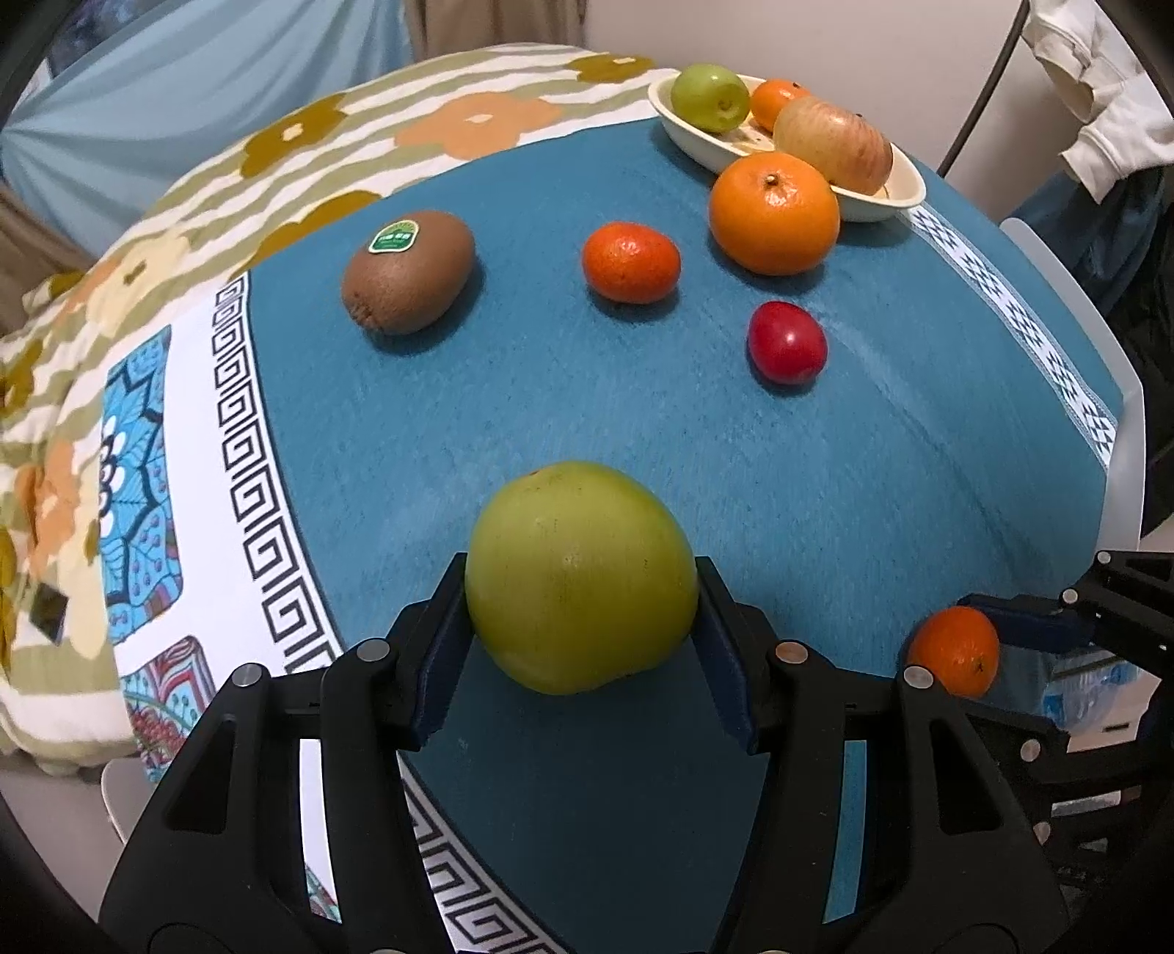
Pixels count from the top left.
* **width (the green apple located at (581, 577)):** 5.0 cm
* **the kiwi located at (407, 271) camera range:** 14.5 cm
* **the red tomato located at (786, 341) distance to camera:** 14.6 cm
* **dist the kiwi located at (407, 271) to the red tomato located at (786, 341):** 13.7 cm
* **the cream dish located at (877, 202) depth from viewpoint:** 17.6 cm
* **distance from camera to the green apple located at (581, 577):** 8.4 cm
